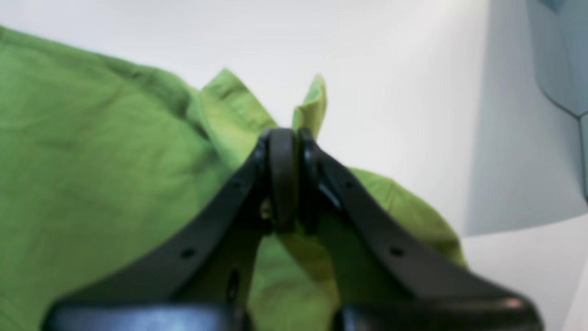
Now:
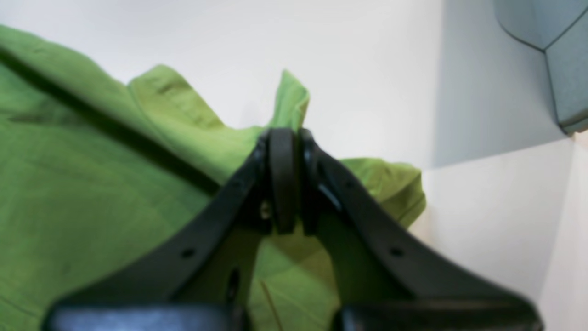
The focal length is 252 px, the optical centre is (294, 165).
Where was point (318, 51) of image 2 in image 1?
[355, 102]
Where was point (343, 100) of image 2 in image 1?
[376, 157]
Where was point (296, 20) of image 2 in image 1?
[336, 67]
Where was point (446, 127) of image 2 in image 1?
[479, 194]
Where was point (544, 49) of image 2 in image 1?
[579, 116]
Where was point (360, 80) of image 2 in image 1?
[395, 137]
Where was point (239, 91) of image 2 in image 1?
hidden
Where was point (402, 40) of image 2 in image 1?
[440, 96]
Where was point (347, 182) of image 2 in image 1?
on the gripper
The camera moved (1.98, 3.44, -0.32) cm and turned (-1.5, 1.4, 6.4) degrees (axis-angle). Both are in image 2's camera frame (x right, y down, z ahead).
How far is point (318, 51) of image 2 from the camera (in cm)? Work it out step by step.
Match in image 1: (355, 102)
Lens distortion: small
Corrected for the turn = (355, 102) rotated by (1.5, -1.4, -6.4) degrees = (341, 89)
Shift in y = 89 − 51 = 38 px
Pixels from centre = 89 − 165 = -76 px
Depth = (focal length × move down − pixels from centre × move ahead) ÷ shift = (252 × 3.44 − (-76) × (-0.32)) ÷ 38 = (866.88 − 24.32) ÷ 38 = 842.56 ÷ 38 = 22.2 cm
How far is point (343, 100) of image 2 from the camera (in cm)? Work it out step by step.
Match in image 1: (376, 157)
Lens distortion: small
Corrected for the turn = (376, 157) rotated by (1.5, -1.4, -6.4) degrees = (368, 142)
Shift in y = 142 − 100 = 42 px
Pixels from centre = 142 − 165 = -23 px
Depth = (focal length × move down − pixels from centre × move ahead) ÷ shift = (252 × 3.44 − (-23) × (-0.32)) ÷ 42 = (866.88 − 7.36) ÷ 42 = 859.52 ÷ 42 = 20.5 cm
